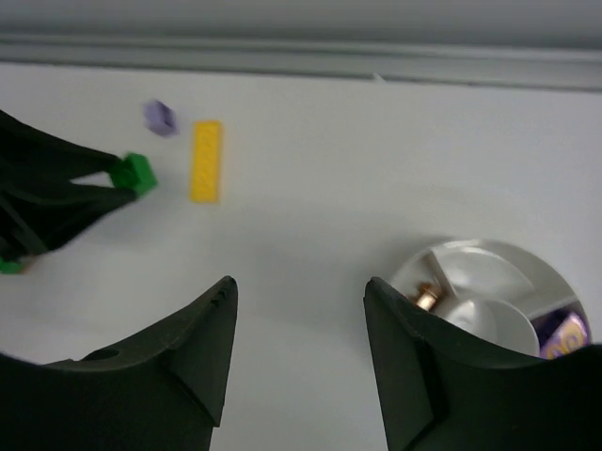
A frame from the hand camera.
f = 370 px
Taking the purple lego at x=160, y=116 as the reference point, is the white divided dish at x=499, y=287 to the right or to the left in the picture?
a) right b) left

a)

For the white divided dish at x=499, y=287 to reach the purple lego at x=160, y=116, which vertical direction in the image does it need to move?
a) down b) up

b)

